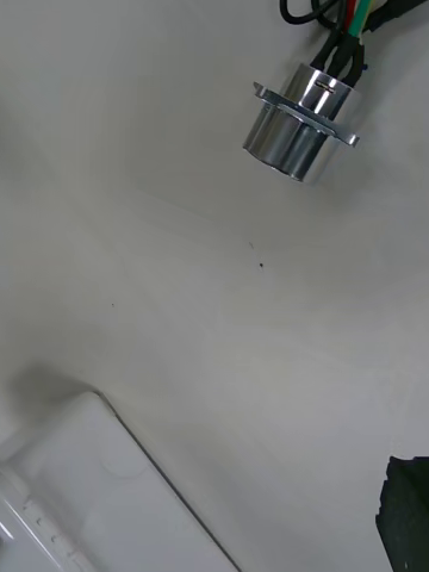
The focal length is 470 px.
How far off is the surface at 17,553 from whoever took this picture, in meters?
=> around 0.320 meters
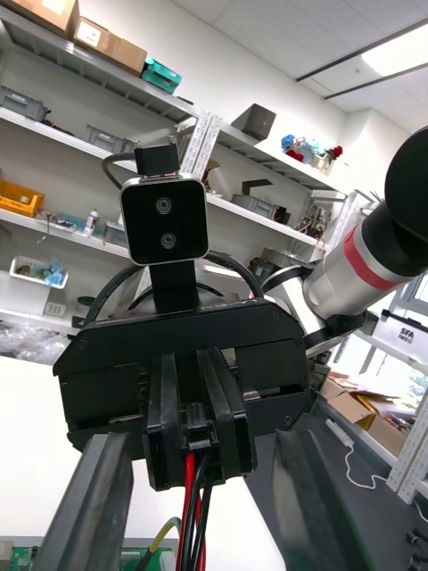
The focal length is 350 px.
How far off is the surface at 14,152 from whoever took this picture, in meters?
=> around 2.488 meters
